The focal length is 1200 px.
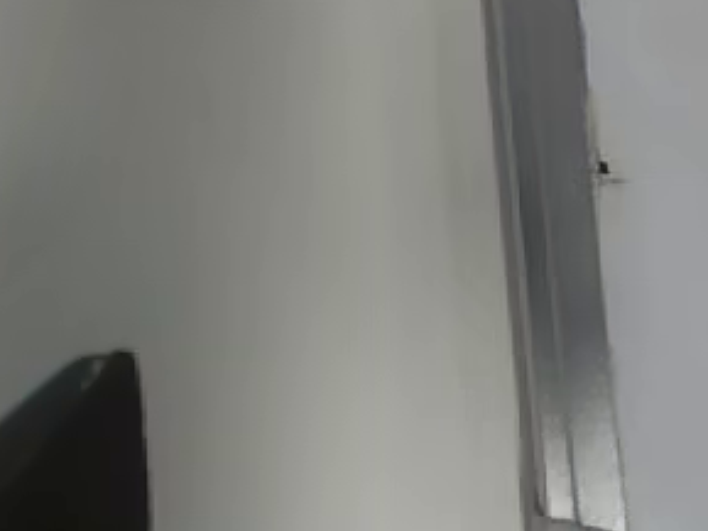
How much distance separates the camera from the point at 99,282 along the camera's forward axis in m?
0.264

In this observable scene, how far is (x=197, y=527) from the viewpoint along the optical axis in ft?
0.857

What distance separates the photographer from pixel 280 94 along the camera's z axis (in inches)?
10.38

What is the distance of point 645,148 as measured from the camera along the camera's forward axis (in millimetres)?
256

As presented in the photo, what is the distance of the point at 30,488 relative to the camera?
0.318 ft

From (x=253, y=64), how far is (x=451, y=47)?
0.044 m

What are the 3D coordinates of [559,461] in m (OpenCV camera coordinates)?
(0.042, 0.040, 0.253)

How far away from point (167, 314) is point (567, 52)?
103 millimetres

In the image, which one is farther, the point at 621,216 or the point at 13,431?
the point at 621,216

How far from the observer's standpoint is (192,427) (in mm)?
262

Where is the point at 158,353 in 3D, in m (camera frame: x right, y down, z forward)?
(-0.041, 0.018, 0.263)

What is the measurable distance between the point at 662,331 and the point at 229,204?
0.096 meters

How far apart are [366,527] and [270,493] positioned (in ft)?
0.069

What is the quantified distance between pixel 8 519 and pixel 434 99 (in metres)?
0.183

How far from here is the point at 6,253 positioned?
265mm

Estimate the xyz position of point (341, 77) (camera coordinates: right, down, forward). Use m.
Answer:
(-0.003, -0.042, 0.263)

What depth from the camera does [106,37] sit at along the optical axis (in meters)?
0.266

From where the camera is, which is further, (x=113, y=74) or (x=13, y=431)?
(x=113, y=74)

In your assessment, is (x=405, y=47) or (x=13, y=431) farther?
(x=405, y=47)

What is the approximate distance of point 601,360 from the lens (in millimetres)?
253
